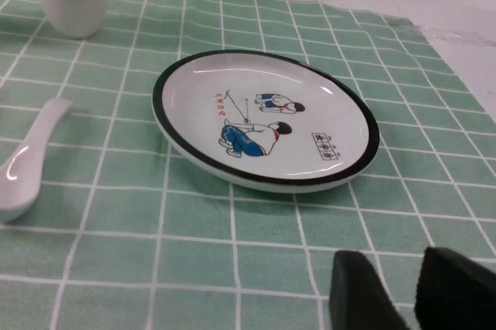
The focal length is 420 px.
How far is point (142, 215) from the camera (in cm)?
27.9
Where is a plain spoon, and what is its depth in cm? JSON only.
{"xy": [15, 173], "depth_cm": 28.0}
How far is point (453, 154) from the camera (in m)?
0.396
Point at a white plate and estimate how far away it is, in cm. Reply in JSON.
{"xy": [196, 89], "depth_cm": 38.2}
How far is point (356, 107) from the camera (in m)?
0.386
